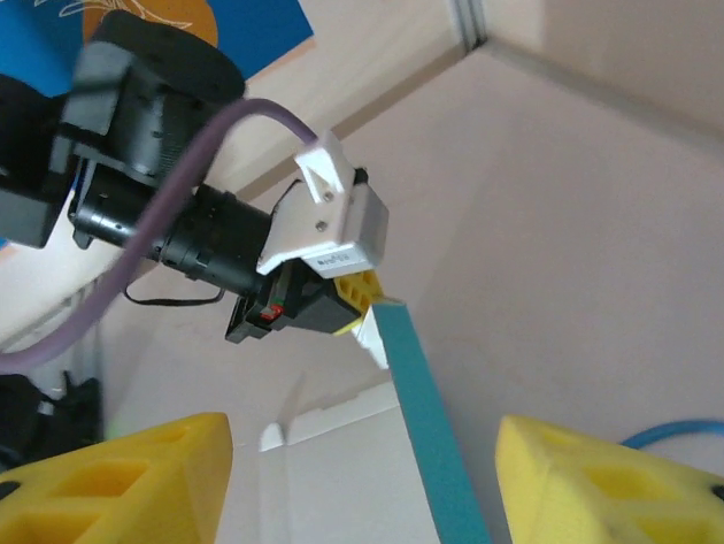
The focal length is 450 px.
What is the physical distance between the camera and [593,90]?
55.9 cm

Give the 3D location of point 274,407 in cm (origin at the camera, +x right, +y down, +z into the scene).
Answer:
(-8.9, 13.8, 45.8)

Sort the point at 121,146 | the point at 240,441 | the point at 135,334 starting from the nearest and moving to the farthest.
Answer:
1. the point at 121,146
2. the point at 240,441
3. the point at 135,334

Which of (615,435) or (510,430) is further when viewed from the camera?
(615,435)

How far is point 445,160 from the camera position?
57.5 cm

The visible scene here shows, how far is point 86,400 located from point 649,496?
2.075ft

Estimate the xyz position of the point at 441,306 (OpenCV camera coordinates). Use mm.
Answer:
(79, 34, 451)

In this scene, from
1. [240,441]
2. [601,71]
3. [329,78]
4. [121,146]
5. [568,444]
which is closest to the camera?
[568,444]

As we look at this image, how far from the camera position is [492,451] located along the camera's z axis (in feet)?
1.166

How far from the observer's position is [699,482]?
6.6 centimetres

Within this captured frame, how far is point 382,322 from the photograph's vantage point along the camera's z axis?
0.959 ft

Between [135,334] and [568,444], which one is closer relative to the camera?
[568,444]

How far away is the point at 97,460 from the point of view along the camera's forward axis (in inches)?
2.80

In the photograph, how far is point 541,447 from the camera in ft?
0.247

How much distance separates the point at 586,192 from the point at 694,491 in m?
0.455

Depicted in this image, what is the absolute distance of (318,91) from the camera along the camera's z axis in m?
0.710

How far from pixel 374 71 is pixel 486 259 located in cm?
42.2

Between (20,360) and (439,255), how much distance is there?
39.7 centimetres

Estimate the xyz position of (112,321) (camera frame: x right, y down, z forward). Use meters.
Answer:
(-0.367, 0.073, 0.656)

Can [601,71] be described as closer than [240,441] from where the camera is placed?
No

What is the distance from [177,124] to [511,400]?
12.53 inches

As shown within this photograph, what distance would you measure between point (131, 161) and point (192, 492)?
0.629 feet

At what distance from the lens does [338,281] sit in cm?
29.3
